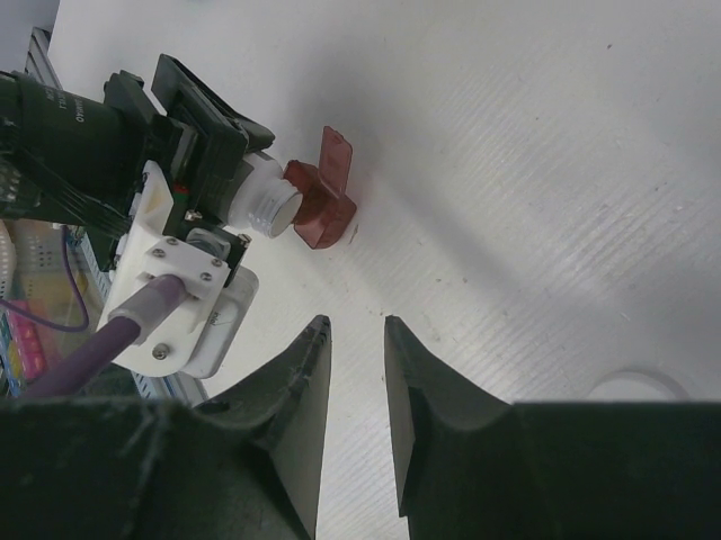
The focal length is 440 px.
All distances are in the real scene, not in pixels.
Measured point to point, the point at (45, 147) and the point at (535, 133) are 0.219 m apart.
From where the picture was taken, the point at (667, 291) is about 0.191 m away.
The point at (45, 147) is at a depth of 0.167 m.
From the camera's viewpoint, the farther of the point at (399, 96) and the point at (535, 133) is the point at (399, 96).
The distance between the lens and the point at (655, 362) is 0.195 m.
